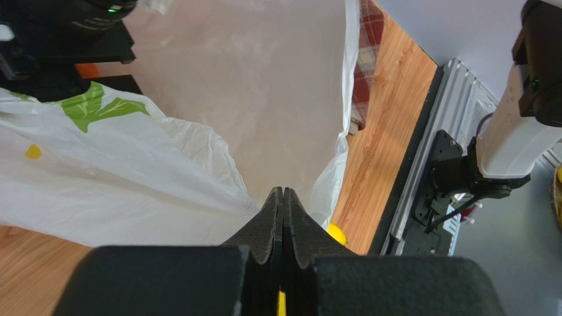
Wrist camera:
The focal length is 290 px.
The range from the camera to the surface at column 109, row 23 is 17.9 centimeters.
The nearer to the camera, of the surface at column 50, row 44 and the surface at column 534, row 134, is the surface at column 50, row 44.
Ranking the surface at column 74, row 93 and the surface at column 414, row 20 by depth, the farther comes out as the surface at column 414, row 20.
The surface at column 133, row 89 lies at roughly 24.8 centimeters from the camera.
